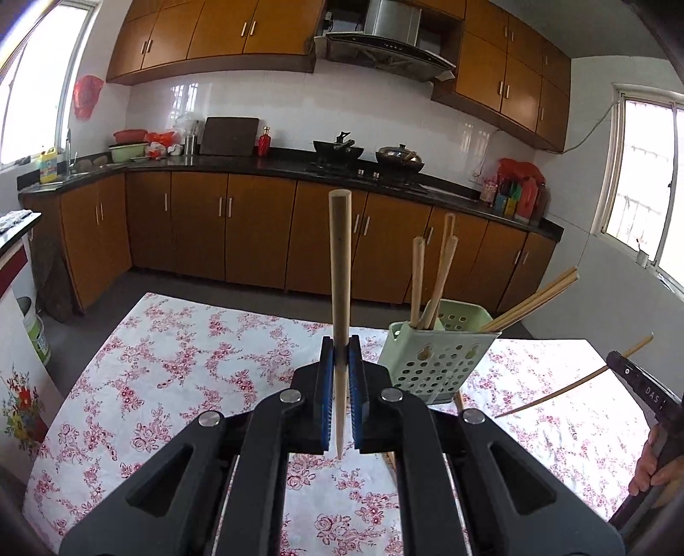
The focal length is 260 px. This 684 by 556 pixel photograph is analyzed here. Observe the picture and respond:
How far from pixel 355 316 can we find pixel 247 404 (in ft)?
4.37

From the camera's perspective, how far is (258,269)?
1.53m

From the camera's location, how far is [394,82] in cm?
151.9

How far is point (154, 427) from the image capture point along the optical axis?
213 mm

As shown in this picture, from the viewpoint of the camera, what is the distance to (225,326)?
0.40m

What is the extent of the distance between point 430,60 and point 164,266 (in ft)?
6.97

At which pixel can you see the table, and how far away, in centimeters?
[179, 367], 30.6 centimeters

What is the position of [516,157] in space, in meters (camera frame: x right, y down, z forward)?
(1.558, -1.070, 1.785)

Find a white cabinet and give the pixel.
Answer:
(16, 324)

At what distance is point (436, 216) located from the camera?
1437mm

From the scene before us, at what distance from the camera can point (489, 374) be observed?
1.355ft

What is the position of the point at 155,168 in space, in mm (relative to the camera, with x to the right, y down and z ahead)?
(-1097, -645, 1174)

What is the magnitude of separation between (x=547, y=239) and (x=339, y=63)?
2.01 meters

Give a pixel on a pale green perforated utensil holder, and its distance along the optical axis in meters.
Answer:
[432, 355], 0.283 meters

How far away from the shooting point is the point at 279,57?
115.1 cm

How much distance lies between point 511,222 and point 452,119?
0.92 m

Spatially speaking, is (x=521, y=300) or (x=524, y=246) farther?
(x=521, y=300)

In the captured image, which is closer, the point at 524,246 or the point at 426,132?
the point at 524,246

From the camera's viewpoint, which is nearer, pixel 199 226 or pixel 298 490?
pixel 298 490

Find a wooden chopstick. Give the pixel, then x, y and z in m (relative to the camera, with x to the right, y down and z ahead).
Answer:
(340, 273), at (0.000, -0.001, 0.094)

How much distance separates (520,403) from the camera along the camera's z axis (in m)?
0.35
